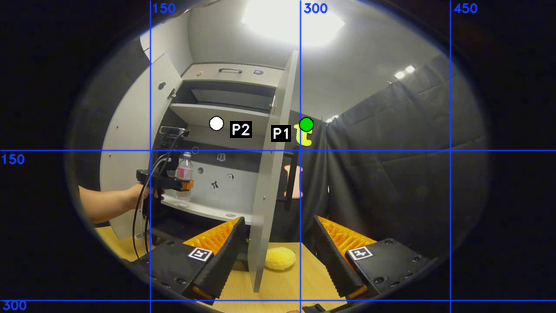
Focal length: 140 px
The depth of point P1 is 1.341 m.
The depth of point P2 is 0.677 m.
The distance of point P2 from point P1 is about 0.924 m.
